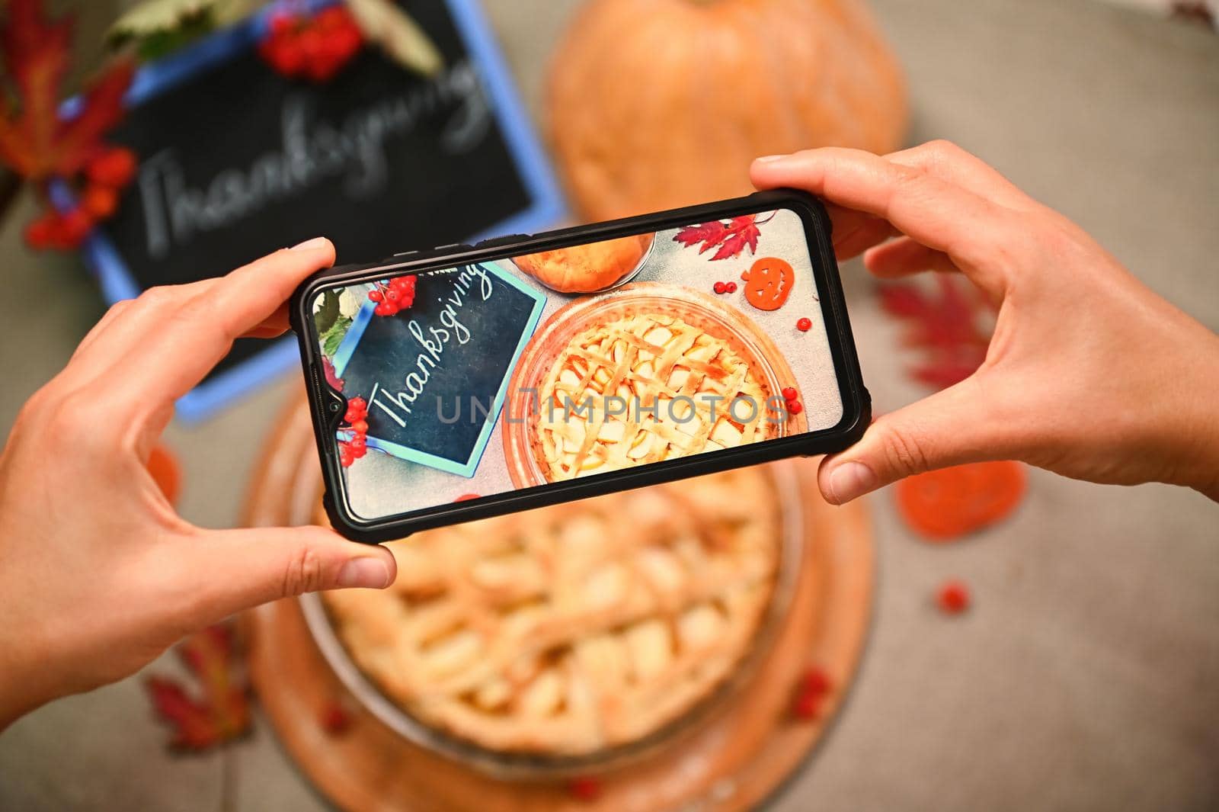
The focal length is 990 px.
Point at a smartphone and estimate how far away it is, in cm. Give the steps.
Pixel: (578, 364)
Edge pixels: (310, 409), (846, 316)
Size in the image = √((846 − 310)² + (409 − 316)²) = 544 px
Physical size ≈ 17.3 cm
Distance = focal length × physical size / size in the image = 990 × 17.3 / 544 = 31.5 cm
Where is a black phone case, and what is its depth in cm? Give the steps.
Pixel: (606, 482)
Edge pixels: (314, 413), (845, 321)
Size in the image = √((845 − 314)² + (413 − 321)²) = 539 px
Physical size ≈ 17.1 cm
Distance = focal length × physical size / size in the image = 990 × 17.1 / 539 = 31.4 cm
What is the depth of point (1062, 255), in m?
0.321
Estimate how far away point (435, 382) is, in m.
0.314
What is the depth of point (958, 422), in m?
0.311
